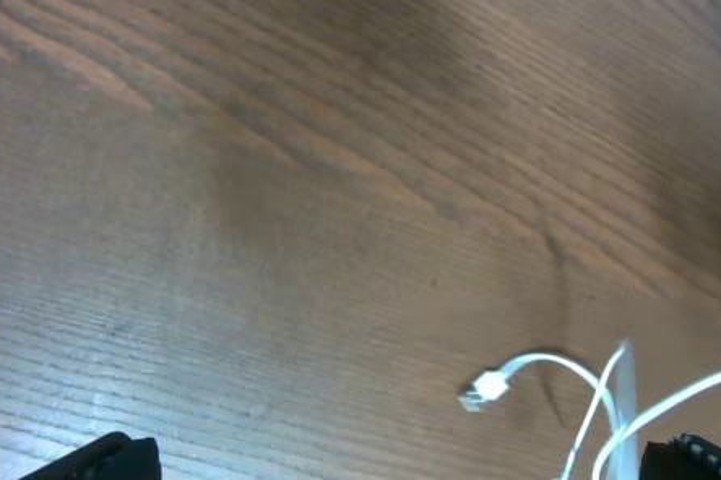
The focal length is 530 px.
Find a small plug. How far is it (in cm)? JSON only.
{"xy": [489, 386], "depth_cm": 33.4}
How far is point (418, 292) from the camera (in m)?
0.314
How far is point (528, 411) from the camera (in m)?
0.346
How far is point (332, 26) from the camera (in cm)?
29.0
